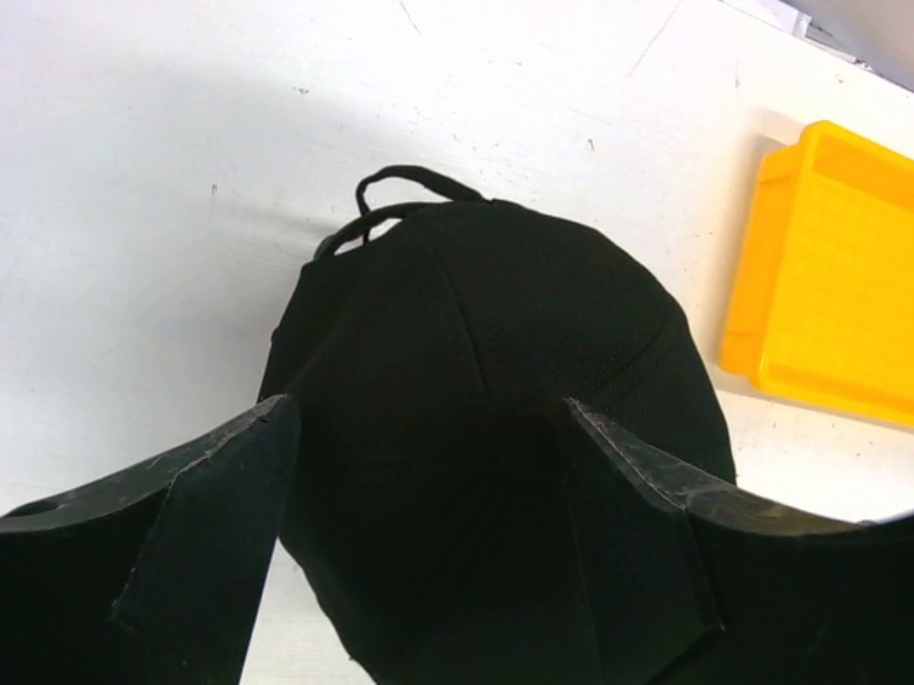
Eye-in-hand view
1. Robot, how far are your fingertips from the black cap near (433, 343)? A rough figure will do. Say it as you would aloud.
twenty-one millimetres
